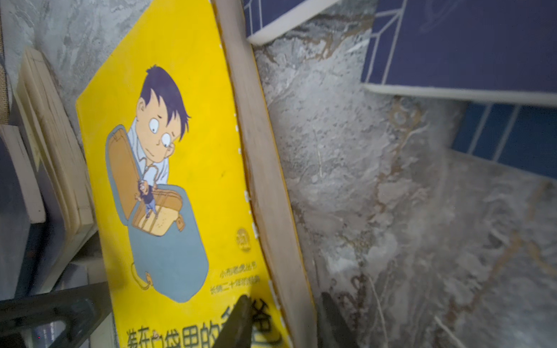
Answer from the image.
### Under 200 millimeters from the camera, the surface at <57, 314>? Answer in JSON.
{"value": true}

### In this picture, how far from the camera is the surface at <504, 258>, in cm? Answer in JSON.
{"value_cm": 6.9}

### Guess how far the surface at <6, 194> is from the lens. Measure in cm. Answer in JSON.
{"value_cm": 22.3}

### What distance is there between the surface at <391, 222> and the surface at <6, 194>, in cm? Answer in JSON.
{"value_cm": 31.5}

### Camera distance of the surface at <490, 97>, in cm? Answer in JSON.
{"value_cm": 5.6}

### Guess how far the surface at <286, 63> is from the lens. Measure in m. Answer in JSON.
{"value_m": 0.103}

